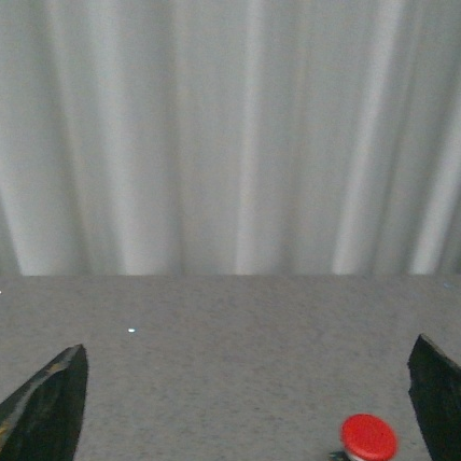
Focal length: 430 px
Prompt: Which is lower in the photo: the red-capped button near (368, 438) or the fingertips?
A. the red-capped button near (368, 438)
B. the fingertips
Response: A

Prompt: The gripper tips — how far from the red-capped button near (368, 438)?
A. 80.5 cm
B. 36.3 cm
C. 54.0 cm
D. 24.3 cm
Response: D

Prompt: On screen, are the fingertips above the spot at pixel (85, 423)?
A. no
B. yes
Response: B

